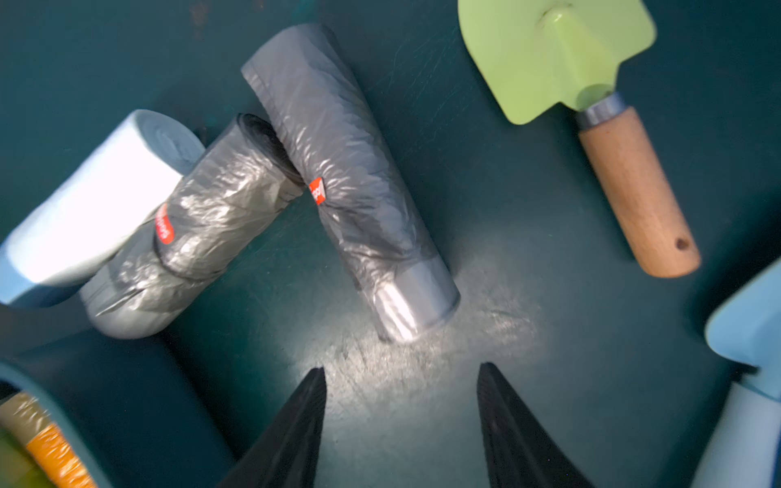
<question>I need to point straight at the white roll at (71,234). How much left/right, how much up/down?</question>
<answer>left 193mm / up 15mm</answer>
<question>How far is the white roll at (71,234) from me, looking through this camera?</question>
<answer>161mm</answer>
